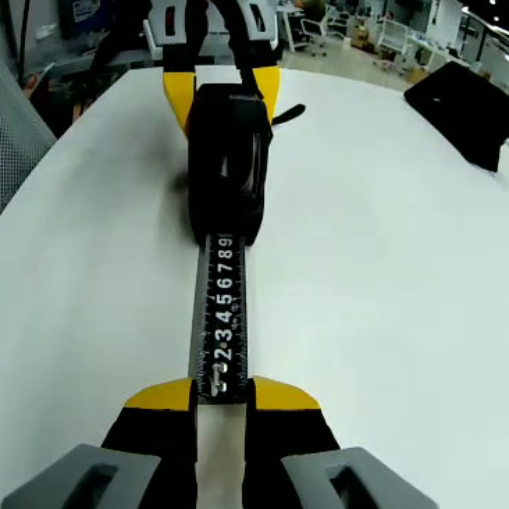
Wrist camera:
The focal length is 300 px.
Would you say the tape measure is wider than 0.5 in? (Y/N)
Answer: Y
